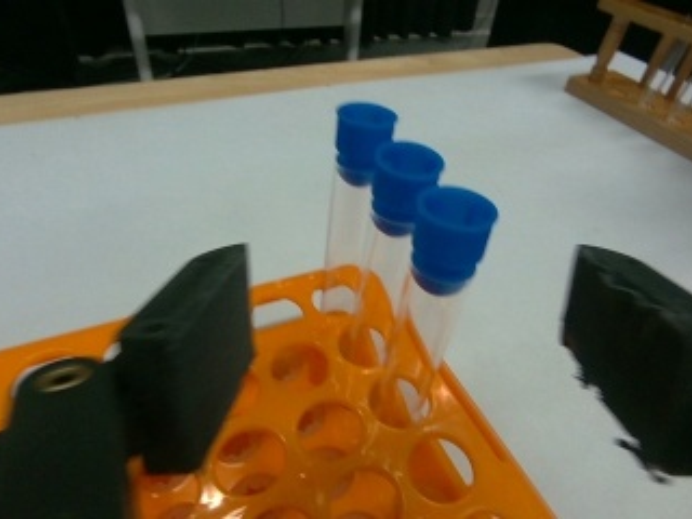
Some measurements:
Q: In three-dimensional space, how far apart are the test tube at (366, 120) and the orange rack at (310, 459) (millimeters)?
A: 92 millimeters
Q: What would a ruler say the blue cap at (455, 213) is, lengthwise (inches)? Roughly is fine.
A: 1 inch
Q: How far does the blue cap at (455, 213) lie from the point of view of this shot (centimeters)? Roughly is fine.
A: 10 centimeters
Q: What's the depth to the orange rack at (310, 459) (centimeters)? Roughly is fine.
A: 12 centimeters
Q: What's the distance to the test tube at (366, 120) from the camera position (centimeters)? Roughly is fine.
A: 13 centimeters
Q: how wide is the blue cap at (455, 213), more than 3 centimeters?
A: no
